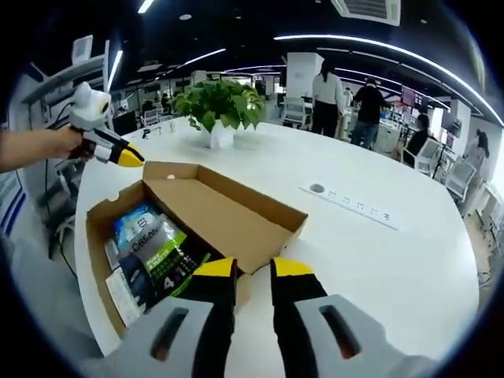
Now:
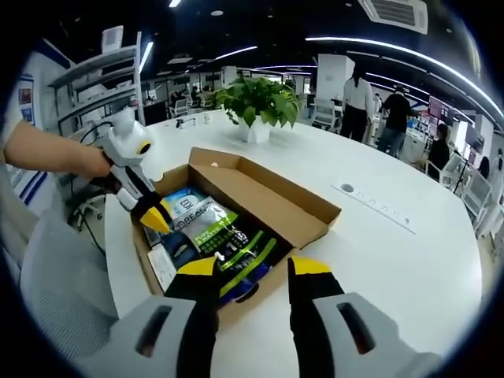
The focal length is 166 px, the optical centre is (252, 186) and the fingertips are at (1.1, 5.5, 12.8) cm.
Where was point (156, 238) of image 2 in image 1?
[115, 261]
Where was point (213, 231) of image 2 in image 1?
[163, 254]
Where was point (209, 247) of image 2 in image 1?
[159, 272]
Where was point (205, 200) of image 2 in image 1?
[158, 219]
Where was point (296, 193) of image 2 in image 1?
[257, 201]
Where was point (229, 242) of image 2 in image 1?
[178, 267]
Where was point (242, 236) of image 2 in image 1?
[191, 259]
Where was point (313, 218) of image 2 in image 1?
[276, 227]
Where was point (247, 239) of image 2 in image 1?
[195, 263]
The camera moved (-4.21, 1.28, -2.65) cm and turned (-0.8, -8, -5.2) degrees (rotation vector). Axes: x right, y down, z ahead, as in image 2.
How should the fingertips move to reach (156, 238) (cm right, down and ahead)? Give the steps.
In image 1: (115, 261)
Lens distortion: too large to triangulate
Estimated depth ~ 24.5 cm
Right of the camera ~ -16.8 cm
Down from the camera ~ 9.0 cm
Offset = (right, down, depth) - fingertips = (-16.8, 9.0, 24.5) - (1.1, 5.5, 12.8) = (-17.9, 3.5, 11.7) cm
Between the fingers? no
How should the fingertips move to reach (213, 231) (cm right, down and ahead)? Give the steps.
In image 1: (163, 254)
Lens distortion: too large to triangulate
Estimated depth ~ 22.5 cm
Right of the camera ~ -5.5 cm
Down from the camera ~ 6.3 cm
Offset = (right, down, depth) - fingertips = (-5.5, 6.3, 22.5) - (1.1, 5.5, 12.8) = (-6.6, 0.8, 9.7) cm
Between the fingers? no
